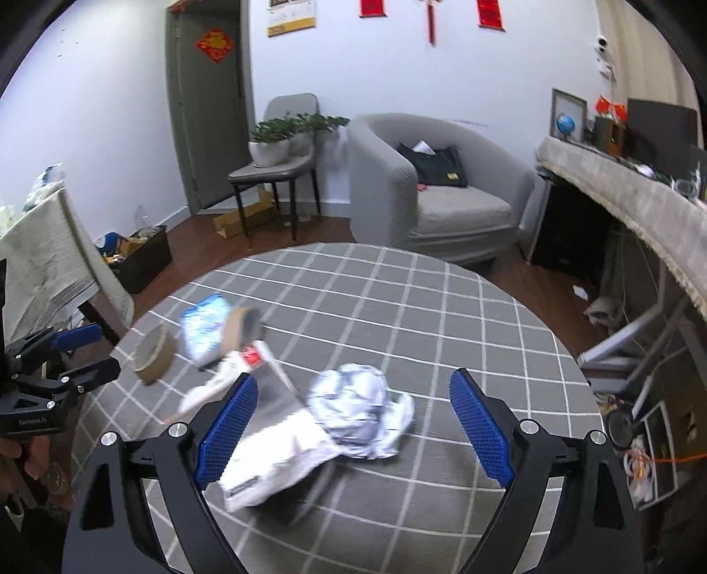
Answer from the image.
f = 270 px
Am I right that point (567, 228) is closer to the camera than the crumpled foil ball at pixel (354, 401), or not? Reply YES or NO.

NO.

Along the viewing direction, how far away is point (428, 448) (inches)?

The depth is 6.0 in.

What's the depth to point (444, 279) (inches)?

It's about 11.5 in away.

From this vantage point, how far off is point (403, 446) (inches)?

Approximately 6.1 in.

